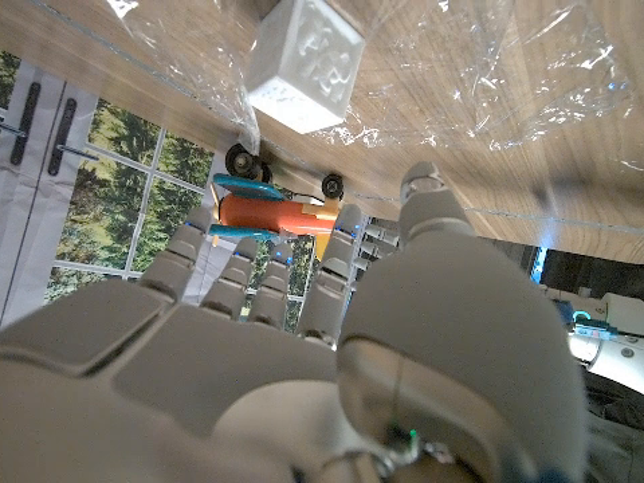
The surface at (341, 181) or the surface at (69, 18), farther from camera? The surface at (341, 181), I'd say.
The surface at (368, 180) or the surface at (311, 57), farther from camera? The surface at (368, 180), I'd say.
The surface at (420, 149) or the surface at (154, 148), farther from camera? The surface at (154, 148), I'd say.
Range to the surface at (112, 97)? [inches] 19.6 inches from the camera.
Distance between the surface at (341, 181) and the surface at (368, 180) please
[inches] That's roughly 2.1 inches.
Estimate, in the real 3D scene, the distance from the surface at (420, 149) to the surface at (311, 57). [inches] Roughly 7.9 inches in a straight line.
